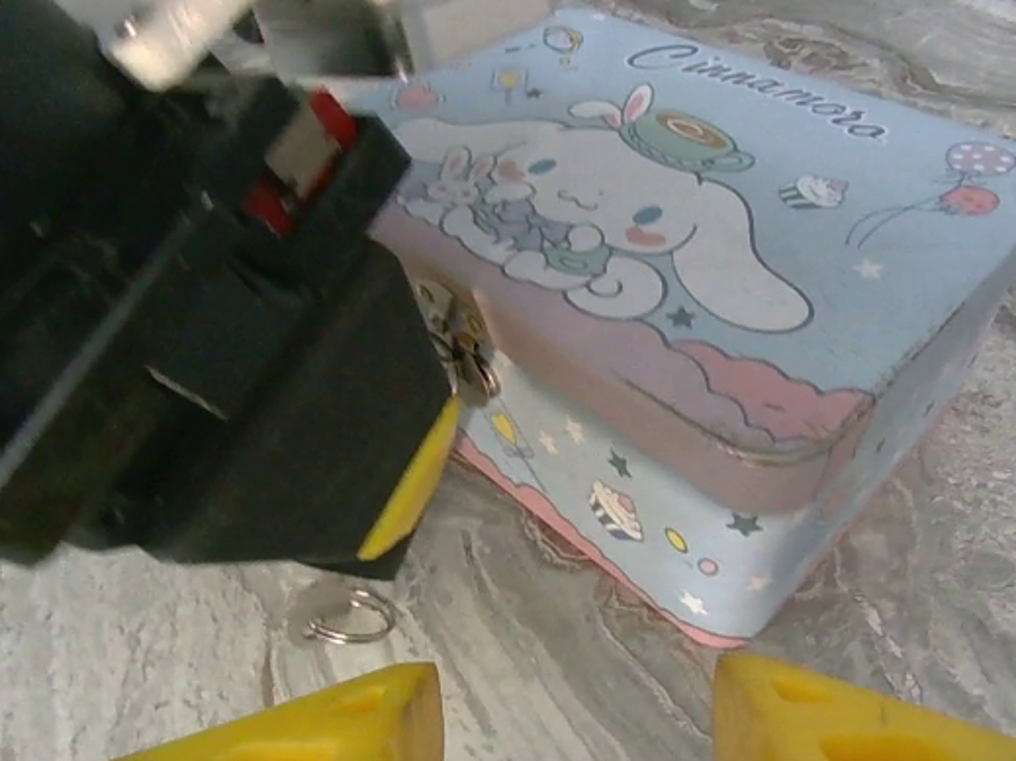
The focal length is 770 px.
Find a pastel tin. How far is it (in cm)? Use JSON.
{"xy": [735, 265], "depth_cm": 16.0}
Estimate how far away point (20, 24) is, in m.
0.083
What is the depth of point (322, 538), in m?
0.131
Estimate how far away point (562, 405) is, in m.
0.162
